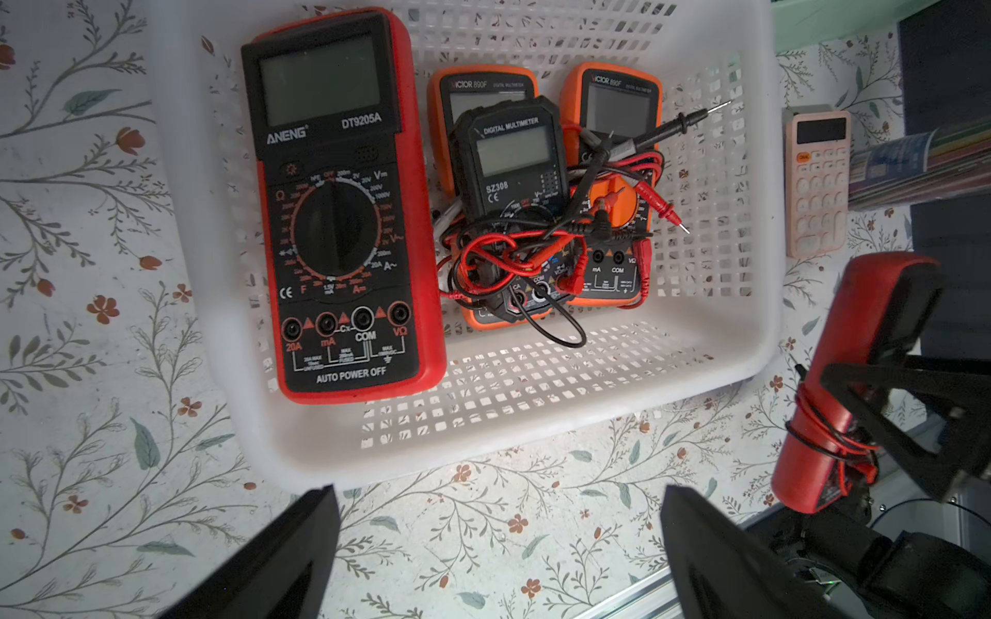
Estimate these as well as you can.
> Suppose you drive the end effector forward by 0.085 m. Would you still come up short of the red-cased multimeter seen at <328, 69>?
yep
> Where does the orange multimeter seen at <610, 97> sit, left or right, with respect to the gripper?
right
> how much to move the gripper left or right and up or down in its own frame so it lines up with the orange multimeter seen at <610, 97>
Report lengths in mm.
right: 90 mm and up: 103 mm
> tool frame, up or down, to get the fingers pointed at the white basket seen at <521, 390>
down
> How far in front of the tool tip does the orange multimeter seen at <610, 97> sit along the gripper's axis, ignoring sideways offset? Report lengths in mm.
246 mm
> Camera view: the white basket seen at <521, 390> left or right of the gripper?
right
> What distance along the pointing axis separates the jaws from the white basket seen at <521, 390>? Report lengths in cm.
12.6 cm
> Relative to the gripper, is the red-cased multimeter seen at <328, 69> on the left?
yep
